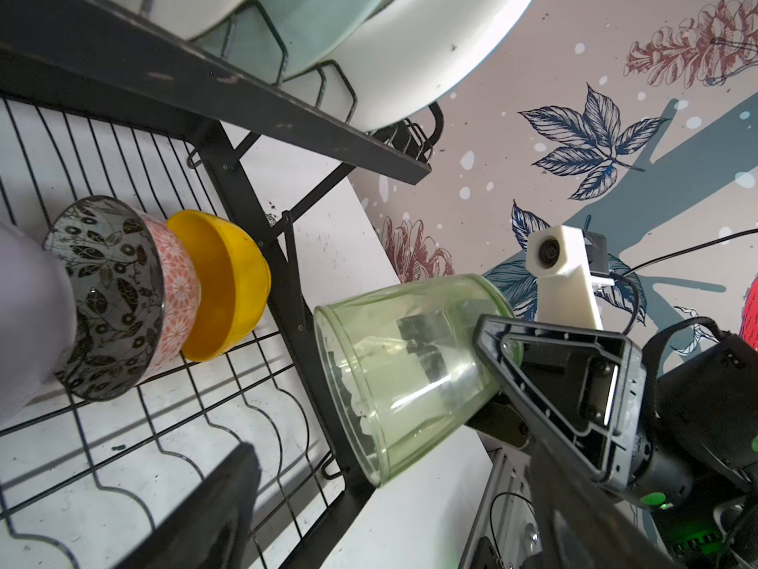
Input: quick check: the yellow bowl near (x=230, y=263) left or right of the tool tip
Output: Left
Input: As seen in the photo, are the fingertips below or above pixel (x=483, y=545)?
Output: Above
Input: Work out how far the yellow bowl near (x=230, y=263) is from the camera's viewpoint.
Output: 9.5 inches
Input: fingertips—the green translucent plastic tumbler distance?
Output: 1.9 inches
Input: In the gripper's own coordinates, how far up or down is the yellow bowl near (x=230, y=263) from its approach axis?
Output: Down 0.8 inches
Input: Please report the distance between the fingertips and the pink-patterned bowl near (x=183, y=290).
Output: 6.7 inches
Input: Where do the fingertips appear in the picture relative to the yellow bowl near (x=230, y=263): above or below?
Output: Below
